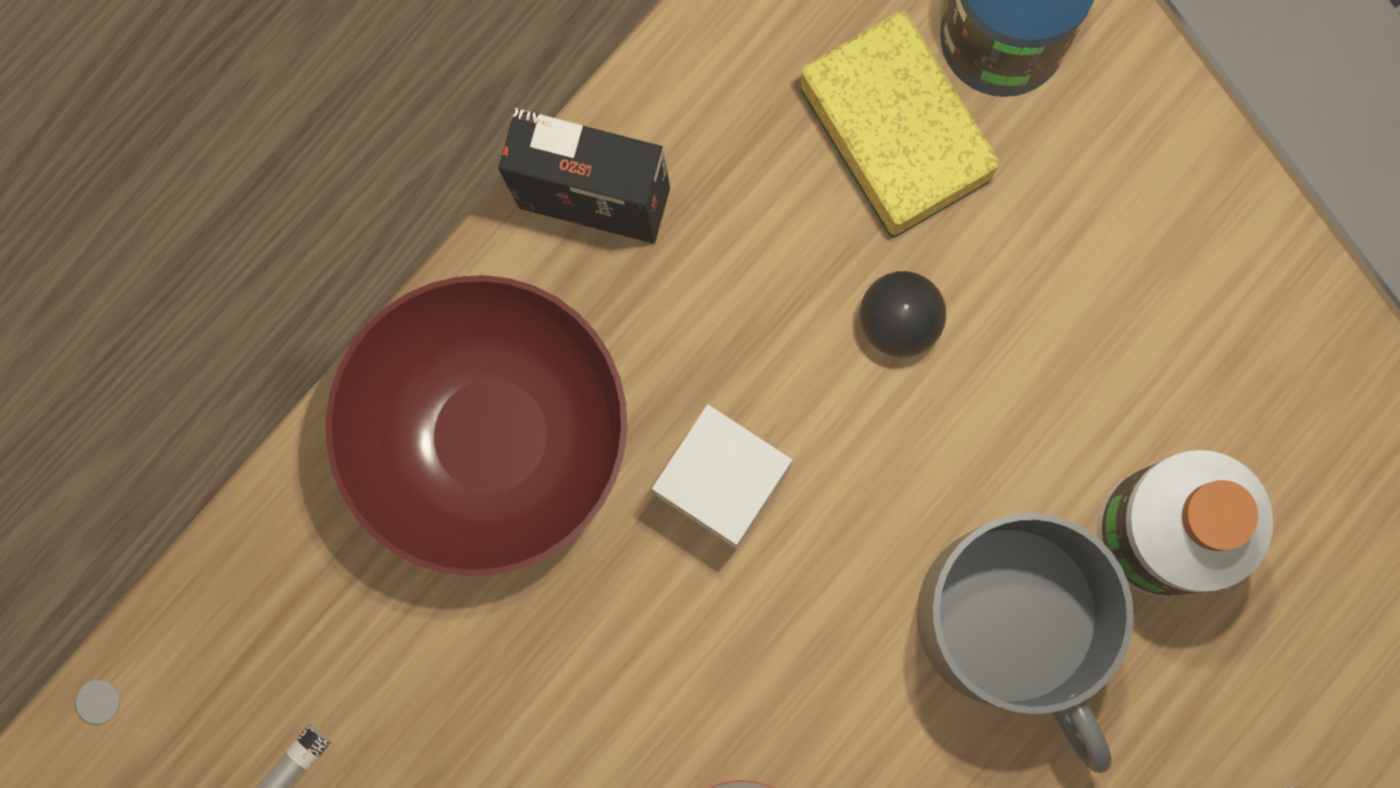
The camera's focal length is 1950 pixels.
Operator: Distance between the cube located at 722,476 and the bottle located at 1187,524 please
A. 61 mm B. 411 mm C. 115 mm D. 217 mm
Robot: D.
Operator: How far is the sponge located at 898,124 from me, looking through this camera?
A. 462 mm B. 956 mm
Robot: B.
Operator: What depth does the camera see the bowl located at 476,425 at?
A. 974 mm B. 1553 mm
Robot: A.
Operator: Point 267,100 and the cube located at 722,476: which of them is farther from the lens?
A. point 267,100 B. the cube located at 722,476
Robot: A.
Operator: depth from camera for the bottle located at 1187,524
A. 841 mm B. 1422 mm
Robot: A.
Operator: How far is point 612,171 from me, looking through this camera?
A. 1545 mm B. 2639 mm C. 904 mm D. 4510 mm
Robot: C.
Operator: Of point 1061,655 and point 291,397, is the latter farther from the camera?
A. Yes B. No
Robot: A.
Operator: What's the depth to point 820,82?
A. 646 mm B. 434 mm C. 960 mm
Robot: C.
